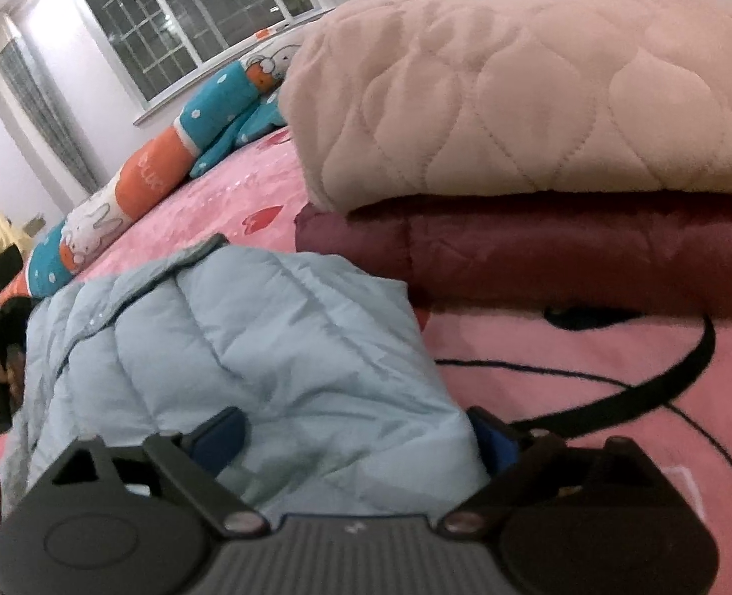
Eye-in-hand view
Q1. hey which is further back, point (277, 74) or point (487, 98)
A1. Point (277, 74)

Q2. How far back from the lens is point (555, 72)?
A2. 109 mm

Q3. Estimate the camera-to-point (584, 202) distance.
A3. 134 mm

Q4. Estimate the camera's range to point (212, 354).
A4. 139 mm

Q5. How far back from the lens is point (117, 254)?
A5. 671 mm

